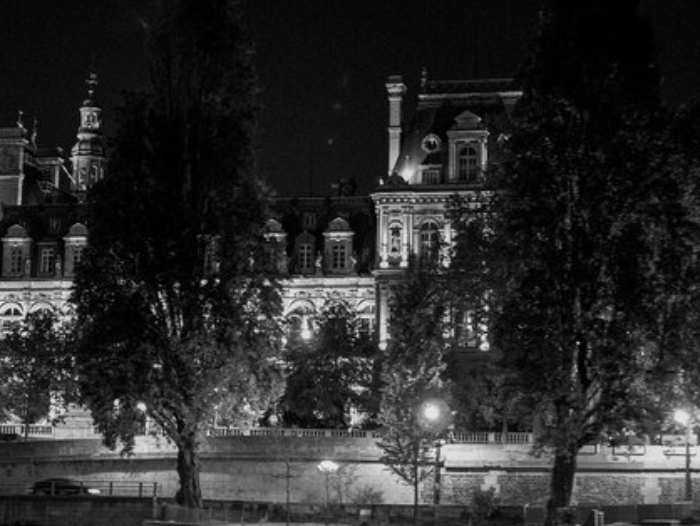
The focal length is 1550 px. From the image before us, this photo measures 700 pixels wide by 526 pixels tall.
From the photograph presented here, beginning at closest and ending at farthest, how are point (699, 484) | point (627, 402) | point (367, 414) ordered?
point (627, 402) → point (699, 484) → point (367, 414)

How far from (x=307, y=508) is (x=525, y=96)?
15568mm

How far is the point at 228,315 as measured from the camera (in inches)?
1952

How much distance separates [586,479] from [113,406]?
2002cm

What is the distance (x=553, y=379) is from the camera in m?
46.7

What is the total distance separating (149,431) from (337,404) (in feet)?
43.7

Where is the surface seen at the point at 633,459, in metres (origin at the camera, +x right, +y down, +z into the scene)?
(10.82, 7.51, 59.91)

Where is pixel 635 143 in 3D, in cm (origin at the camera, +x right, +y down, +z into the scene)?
(849, -356, 4660)

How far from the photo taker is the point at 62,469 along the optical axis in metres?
61.0

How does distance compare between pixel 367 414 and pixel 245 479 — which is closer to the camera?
pixel 245 479

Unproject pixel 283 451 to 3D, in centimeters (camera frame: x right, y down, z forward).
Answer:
(-271, 771, 6368)

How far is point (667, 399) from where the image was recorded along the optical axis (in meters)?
46.9

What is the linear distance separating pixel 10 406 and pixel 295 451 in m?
20.1

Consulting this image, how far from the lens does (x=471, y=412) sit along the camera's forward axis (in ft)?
221

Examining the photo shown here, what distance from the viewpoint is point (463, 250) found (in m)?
55.9

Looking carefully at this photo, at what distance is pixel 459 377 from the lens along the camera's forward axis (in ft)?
240

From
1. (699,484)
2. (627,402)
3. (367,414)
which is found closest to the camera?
(627,402)

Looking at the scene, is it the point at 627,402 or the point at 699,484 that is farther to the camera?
the point at 699,484

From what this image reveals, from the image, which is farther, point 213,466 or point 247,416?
point 213,466

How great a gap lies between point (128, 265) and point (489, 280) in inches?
459

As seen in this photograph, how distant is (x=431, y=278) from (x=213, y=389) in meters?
13.3

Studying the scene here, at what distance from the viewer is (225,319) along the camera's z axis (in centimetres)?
4959

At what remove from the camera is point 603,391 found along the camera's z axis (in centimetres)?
4670
